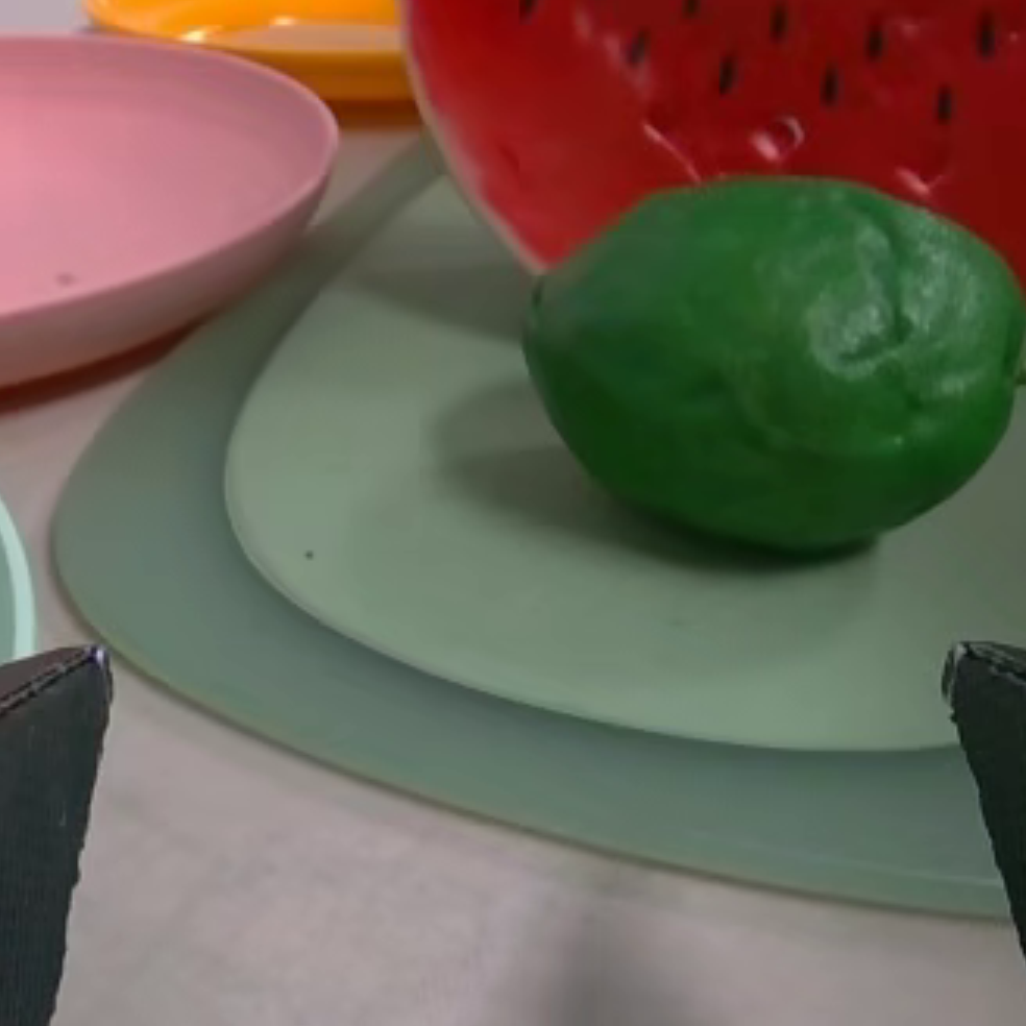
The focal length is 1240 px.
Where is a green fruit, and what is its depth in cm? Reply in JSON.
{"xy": [777, 355], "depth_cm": 15.9}
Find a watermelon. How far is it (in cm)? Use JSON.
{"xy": [858, 60], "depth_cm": 21.3}
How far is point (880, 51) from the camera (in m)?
0.213
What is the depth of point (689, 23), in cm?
21.6
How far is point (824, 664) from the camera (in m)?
0.167
